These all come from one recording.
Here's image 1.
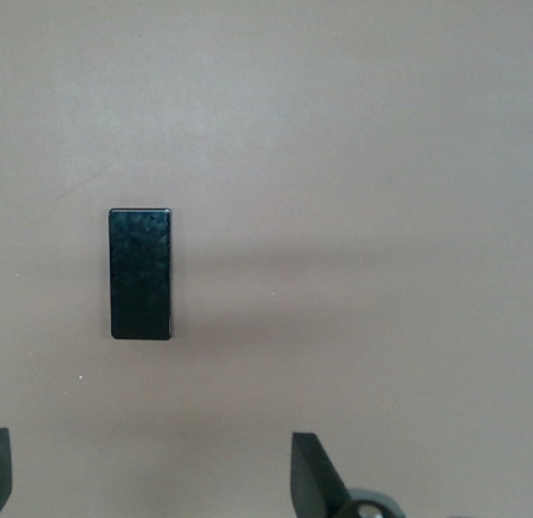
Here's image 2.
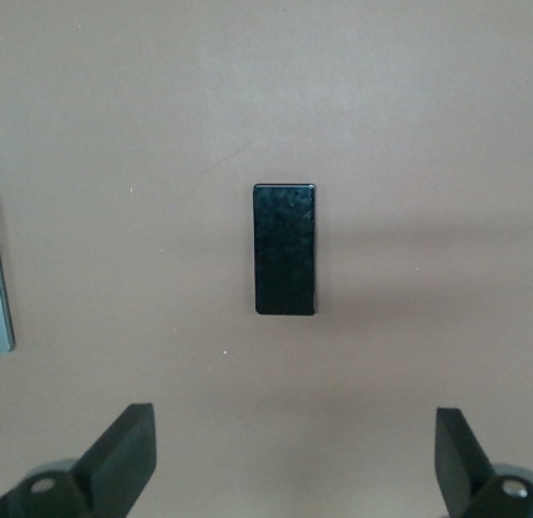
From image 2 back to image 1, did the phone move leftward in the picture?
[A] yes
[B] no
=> A
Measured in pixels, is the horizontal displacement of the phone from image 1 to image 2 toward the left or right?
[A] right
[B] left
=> A
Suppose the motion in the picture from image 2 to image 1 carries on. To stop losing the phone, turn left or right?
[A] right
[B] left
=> B
